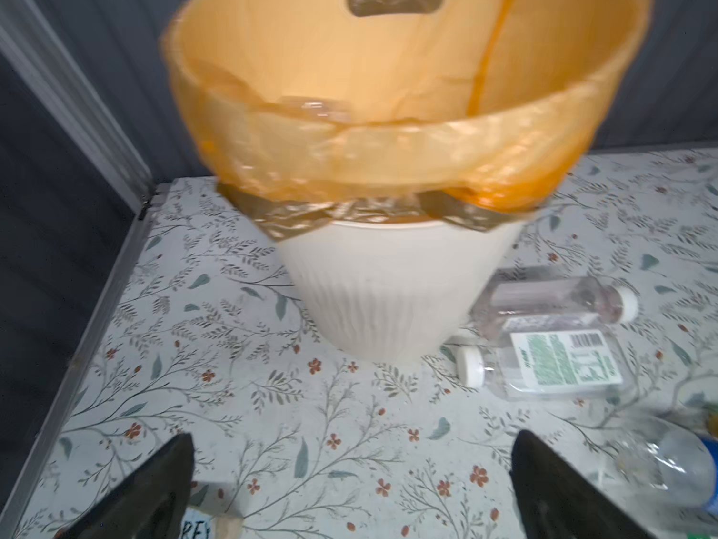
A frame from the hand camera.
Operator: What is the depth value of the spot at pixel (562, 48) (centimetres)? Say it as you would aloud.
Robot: twenty-three centimetres
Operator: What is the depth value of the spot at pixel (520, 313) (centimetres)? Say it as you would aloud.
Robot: thirty-four centimetres
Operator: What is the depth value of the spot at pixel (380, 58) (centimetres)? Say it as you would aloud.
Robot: thirty-three centimetres
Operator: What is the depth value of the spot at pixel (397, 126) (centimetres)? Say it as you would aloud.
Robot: twelve centimetres
